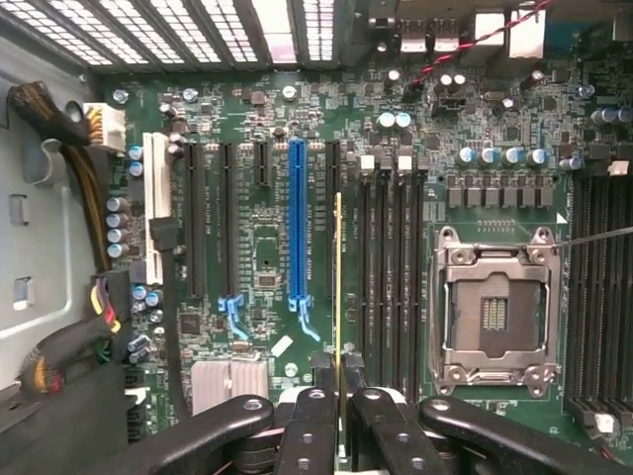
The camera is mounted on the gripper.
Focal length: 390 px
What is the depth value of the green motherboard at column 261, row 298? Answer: 236 mm.
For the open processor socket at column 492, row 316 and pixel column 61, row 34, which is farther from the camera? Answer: The open processor socket at column 492, row 316.
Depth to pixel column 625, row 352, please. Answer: 227 mm.
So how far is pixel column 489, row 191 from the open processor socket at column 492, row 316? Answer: 74 mm.
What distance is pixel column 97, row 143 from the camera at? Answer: 208 mm.
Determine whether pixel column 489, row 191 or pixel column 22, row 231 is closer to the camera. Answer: Pixel column 22, row 231.
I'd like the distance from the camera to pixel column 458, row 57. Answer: 217 mm.
